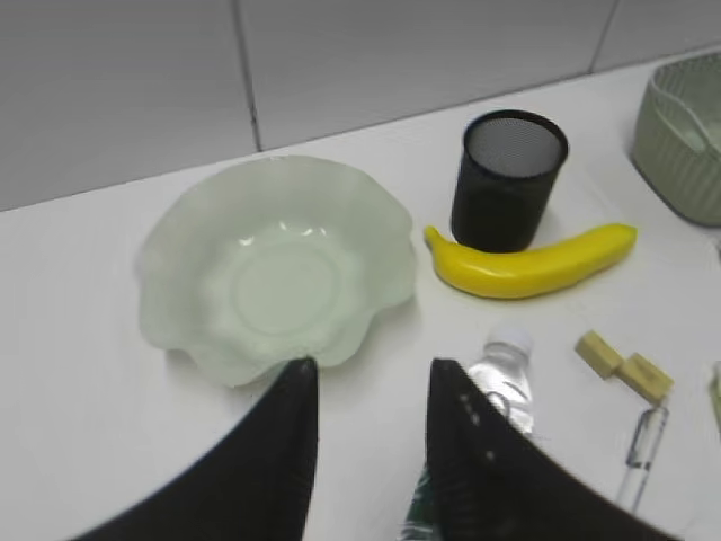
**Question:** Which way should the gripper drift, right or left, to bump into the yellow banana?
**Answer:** right

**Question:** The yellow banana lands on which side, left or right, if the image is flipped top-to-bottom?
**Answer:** right

